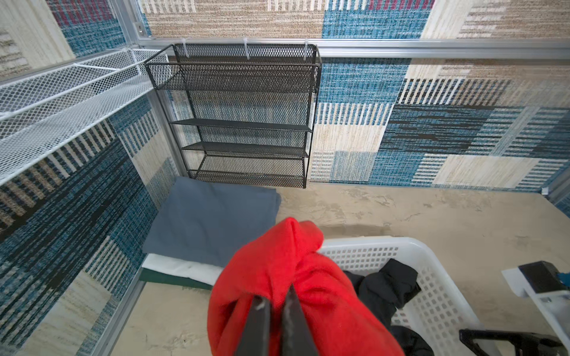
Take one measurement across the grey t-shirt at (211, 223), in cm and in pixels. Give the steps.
True size ≈ 19.0 cm
Opposite edges: (204, 263), (219, 183)
Apparent size = √((219 − 204)² + (263 − 183)²) = 81 px
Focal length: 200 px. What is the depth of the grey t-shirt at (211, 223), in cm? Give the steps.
Depth = focal length × true size ÷ apparent size = 200 × 19.0 ÷ 81 = 46.9 cm
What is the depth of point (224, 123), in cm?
54.1
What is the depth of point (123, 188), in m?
0.46
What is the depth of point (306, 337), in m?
0.06
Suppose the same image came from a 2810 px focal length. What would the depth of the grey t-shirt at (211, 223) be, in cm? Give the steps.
Depth = focal length × true size ÷ apparent size = 2810 × 19.0 ÷ 81 = 659.1 cm
